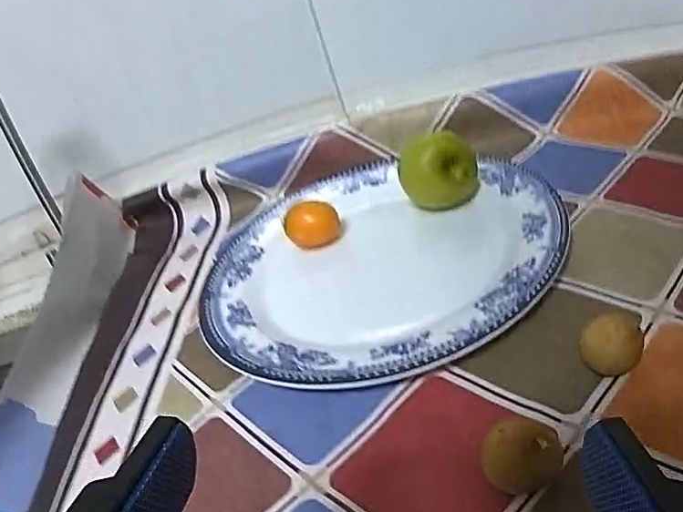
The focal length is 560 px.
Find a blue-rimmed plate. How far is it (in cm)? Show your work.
Pixel: (411, 289)
Edges: (203, 332), (566, 211)
Apparent size = √((566 − 203)² + (332 − 211)²) = 383 px
True size ≈ 21.4 cm
Depth = focal length × true size / apparent size = 560 × 21.4 / 383 = 31.3 cm
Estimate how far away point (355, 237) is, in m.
0.358
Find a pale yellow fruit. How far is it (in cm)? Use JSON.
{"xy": [614, 338], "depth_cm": 21.0}
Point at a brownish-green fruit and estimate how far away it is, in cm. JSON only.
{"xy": [518, 453], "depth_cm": 17.9}
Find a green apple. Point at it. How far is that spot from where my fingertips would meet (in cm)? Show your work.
Where the fingertips would meet: at (386, 418), depth ≈ 13.1 cm
Green apple: at (437, 165), depth ≈ 33.3 cm
Forward = object depth − fingertip depth = 33.3 − 13.1 = 20.2 cm
Right of the fingertips ≈ 3.0 cm
Down from the fingertips ≈ -10.0 cm
Straight-line distance = √(forward² + right² + down²) = √(20.2² + 3.0² + (-10.0)²) = 22.7 cm
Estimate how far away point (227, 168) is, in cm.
42.3
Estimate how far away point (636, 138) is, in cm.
37.9
